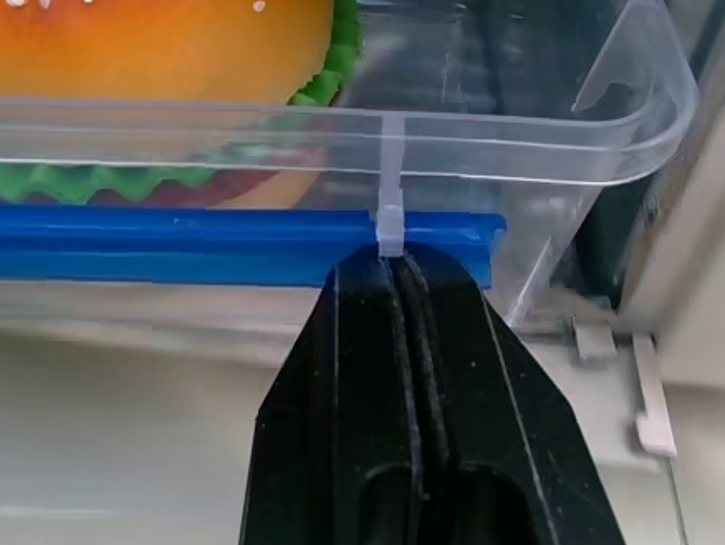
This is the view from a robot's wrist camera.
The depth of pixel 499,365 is 6.8 cm.
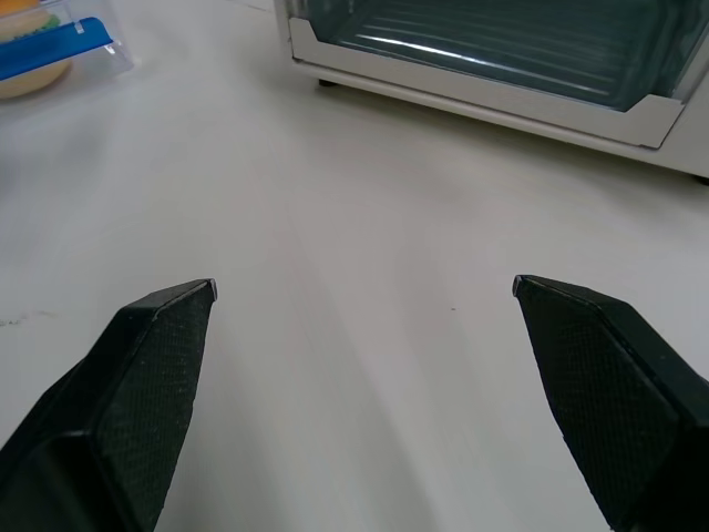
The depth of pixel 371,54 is 29.4 cm.
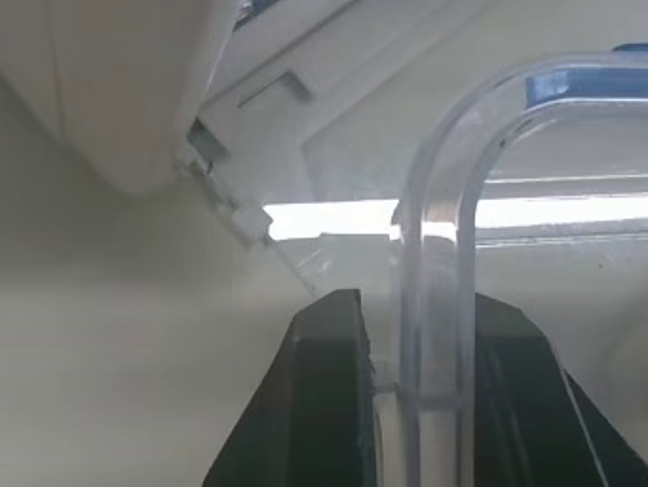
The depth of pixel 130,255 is 16.6 cm.
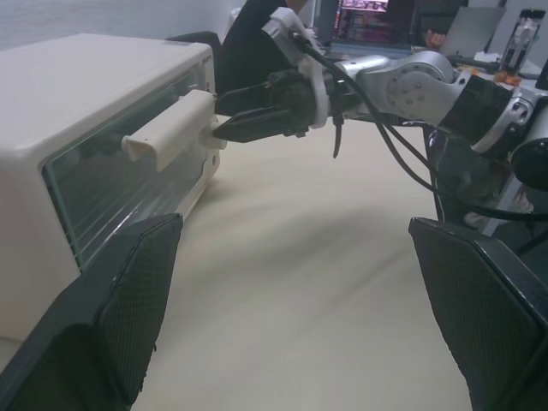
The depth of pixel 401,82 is 30.8 cm.
